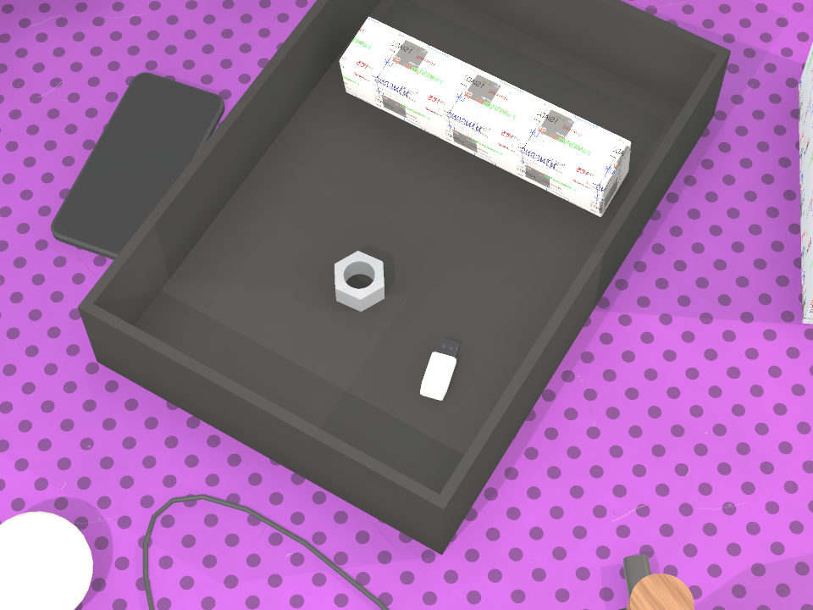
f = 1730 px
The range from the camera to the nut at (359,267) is 1149 mm.
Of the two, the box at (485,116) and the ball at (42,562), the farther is the box.
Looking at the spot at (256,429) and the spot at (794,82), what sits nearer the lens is the spot at (256,429).
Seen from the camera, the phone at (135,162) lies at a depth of 1194 mm.
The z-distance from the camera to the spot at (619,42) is 1202 mm.
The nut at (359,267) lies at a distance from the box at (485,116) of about 133 mm.
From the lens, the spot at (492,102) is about 1167 mm away.
